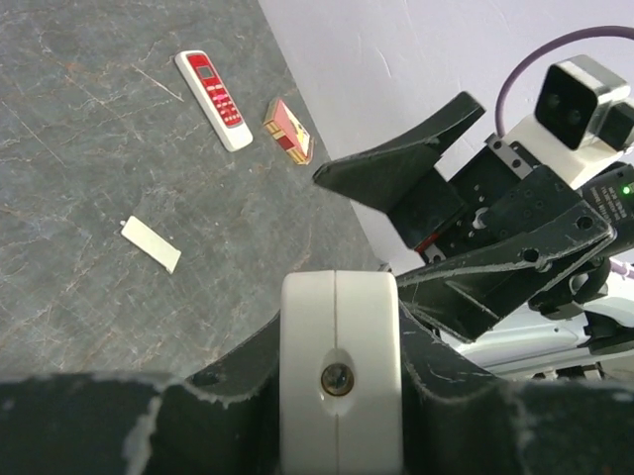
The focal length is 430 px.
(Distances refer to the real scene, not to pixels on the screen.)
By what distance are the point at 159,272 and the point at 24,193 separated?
0.13 metres

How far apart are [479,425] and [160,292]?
15.67 inches

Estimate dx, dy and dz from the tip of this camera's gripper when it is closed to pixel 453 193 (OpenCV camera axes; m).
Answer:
(0.082, -0.049, 0.133)

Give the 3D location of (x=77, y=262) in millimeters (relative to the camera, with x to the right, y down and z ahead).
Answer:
(-190, 20, 354)

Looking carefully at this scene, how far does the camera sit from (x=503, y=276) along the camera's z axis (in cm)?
23.0

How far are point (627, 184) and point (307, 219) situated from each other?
1.543ft

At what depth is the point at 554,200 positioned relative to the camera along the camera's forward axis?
0.24 m

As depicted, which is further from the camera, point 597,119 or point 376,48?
point 376,48

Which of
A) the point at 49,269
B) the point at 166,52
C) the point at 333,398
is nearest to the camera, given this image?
the point at 333,398

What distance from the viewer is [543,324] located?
1.724 ft

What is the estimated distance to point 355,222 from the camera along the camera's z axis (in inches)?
33.02

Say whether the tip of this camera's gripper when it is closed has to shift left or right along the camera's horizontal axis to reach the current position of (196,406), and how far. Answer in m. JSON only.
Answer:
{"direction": "left", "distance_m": 0.023}

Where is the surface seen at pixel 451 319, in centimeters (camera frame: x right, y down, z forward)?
(7.7, 4.7, 23.9)

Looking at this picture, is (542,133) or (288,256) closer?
(542,133)

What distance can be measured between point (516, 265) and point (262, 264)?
15.06 inches

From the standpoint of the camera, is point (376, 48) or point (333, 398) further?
point (376, 48)

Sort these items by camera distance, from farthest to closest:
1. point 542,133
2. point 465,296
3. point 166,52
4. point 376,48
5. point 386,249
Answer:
point 386,249 → point 376,48 → point 166,52 → point 542,133 → point 465,296

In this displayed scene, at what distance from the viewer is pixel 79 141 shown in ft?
1.29

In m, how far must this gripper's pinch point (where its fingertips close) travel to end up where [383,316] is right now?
0.08

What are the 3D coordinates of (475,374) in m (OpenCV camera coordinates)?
(0.027, 0.023, 0.071)

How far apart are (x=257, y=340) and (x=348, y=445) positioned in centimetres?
3.8

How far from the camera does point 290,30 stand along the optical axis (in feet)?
2.72

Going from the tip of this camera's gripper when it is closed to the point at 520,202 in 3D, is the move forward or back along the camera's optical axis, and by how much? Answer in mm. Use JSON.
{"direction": "forward", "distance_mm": 99}

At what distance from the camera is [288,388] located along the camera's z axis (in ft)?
0.22

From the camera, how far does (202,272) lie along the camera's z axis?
0.46 meters

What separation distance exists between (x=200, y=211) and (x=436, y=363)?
0.44 m

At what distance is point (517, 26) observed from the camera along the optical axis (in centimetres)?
68.1
